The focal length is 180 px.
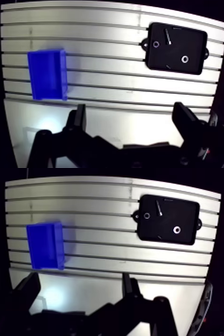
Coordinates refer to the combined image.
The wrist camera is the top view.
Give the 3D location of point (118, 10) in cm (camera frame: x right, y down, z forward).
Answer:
(2.3, -22.6, 52.2)

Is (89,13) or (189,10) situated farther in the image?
(189,10)

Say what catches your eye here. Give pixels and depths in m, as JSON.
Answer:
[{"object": "slotted table", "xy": [107, 57], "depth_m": 0.567}, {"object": "blue bin", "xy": [47, 74], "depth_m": 0.572}, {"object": "black tray", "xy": [181, 40], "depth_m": 0.544}]

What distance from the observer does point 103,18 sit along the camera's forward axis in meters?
0.525

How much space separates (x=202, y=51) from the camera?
0.552m

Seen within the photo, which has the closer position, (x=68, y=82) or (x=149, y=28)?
(x=149, y=28)

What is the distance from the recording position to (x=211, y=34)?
54.1 centimetres

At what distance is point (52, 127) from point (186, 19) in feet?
1.987

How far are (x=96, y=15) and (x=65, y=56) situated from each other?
160mm

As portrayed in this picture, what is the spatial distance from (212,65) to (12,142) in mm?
845

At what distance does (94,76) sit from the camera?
58.1 cm

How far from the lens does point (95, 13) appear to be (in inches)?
20.43

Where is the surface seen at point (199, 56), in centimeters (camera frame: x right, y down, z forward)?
(30.1, -9.3, 56.1)

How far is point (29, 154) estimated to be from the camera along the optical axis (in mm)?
670

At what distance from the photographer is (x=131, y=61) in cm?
56.9

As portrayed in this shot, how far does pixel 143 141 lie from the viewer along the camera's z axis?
654mm

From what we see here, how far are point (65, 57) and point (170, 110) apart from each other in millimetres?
407

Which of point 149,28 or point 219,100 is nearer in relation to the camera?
point 149,28
